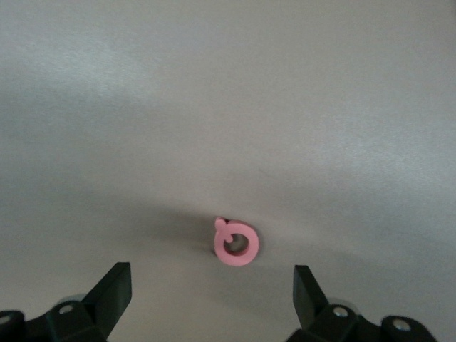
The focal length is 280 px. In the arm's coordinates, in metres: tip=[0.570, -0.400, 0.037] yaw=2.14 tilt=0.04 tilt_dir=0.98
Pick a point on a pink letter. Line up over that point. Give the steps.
Pink letter: at (235, 242)
Spot straight below the gripper: (215, 254)
Gap right in the picture ≈ 0.015 m
Gap up in the picture ≈ 0.007 m
Picture right, in the arm's axes = (cos(yaw), sin(yaw)) = (cos(2.14), sin(2.14)) = (-0.539, 0.842)
Picture up, in the arm's axes = (-sin(yaw), cos(yaw)) = (-0.842, -0.539)
Move = gap right × picture right + gap up × picture up = 0.015 × (-0.539, 0.842) + 0.007 × (-0.842, -0.539) = (-0.014, 0.009) m
New position = tip + move = (0.570, -0.400) + (-0.014, 0.009) = (0.556, -0.391) m
Distance to move = √((-0.014)² + 0.009²) = 0.017 m
Lined up already (within 0.02 m)? 0.017 < 0.02, so yes
